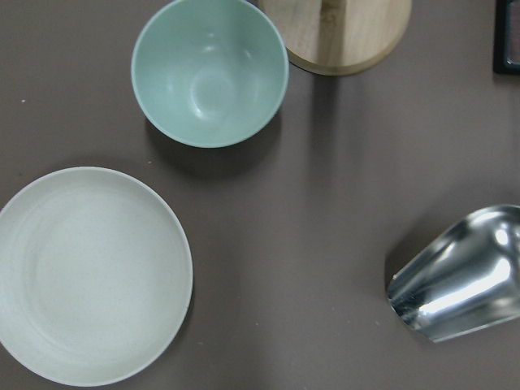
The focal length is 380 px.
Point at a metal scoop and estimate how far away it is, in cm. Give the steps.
Location: (463, 277)
Edge pixels: (447, 228), (471, 332)
Size in the image = √((471 - 447)² + (332 - 228)²) = 107 px
True size ≈ 9.6 cm
Distance = focal length × true size / size in the image = 380 × 9.6 / 107 = 34.1 cm
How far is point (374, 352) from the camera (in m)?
0.358
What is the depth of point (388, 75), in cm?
37.3
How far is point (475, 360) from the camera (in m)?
0.355
